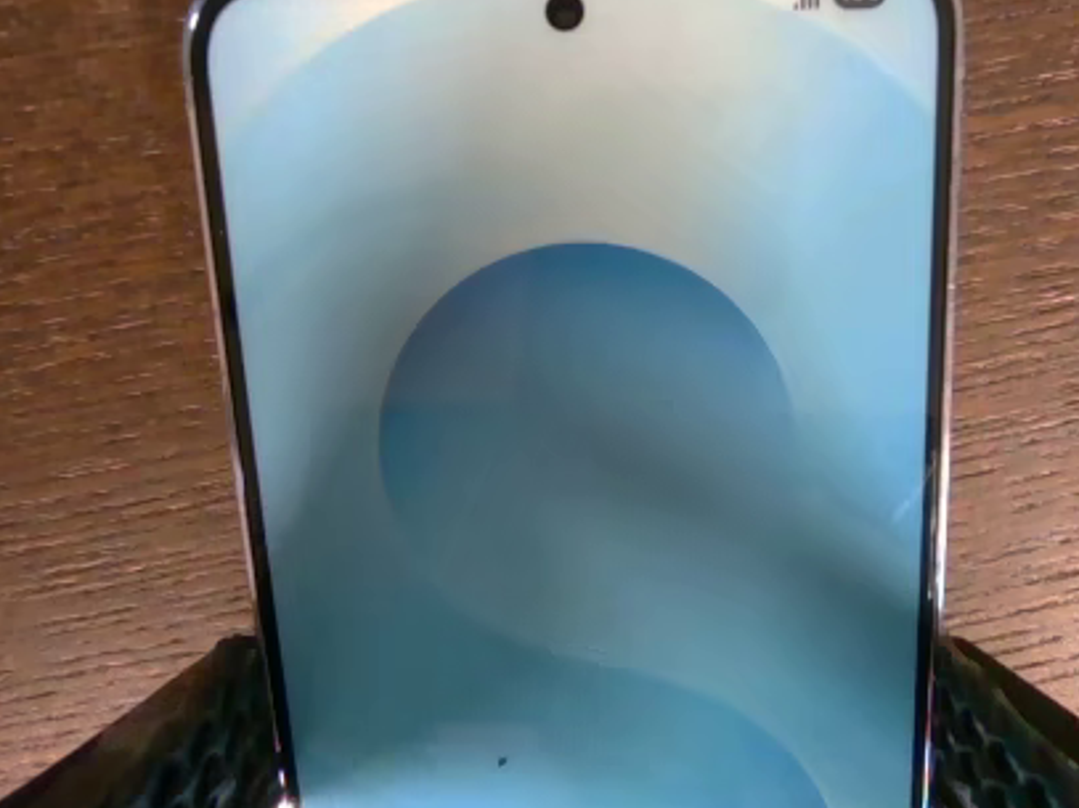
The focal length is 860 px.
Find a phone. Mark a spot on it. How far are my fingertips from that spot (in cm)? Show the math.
Where the fingertips would meet: at (600, 687), depth ≈ 9.5 cm
Phone: at (581, 154), depth ≈ 7.4 cm
Ahead = object depth - fingertip depth = 7.4 - 9.5 = -2.1 cm
Right of the fingertips ≈ -0.1 cm
Down from the fingertips ≈ -5.3 cm
Total distance = sqrt(ahead^2 + right^2 + down^2) = sqrt((-2.1)^2 + (-0.1)^2 + (-5.3)^2) = 5.7 cm
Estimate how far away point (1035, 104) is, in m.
0.087
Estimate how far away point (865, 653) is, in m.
0.086
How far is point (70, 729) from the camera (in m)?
0.102
